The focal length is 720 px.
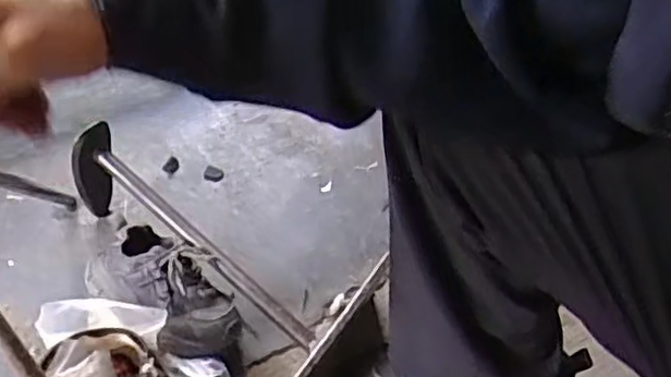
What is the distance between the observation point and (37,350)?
2.635 feet

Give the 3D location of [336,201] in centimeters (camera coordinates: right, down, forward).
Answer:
(0.1, 1.6, 94.1)

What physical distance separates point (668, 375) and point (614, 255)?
7.9cm

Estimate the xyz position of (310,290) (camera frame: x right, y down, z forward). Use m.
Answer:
(-0.029, 0.122, 0.861)

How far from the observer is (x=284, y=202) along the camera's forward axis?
3.102 feet

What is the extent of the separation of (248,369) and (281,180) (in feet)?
0.898

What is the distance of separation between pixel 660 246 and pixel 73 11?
1.180ft

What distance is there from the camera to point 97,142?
2.783 ft

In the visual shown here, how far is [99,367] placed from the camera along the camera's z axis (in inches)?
27.10

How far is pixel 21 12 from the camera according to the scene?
0.352 m

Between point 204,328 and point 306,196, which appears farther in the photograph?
point 306,196

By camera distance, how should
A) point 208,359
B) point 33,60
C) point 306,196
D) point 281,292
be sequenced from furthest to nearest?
point 306,196 > point 281,292 > point 208,359 > point 33,60

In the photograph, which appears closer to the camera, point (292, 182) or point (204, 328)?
point (204, 328)

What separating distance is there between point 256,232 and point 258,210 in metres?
0.037

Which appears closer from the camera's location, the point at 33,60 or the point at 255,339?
the point at 33,60

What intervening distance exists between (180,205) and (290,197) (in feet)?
0.471

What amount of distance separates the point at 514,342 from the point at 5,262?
23.93 inches

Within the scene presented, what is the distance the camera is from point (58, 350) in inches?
26.86

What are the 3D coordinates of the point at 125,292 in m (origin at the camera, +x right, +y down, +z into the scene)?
(-0.232, 0.115, 0.793)

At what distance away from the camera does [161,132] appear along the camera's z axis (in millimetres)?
989

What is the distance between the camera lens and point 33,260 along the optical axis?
883 mm

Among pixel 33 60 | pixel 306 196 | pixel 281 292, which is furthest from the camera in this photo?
pixel 306 196

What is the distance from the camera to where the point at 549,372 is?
660 millimetres
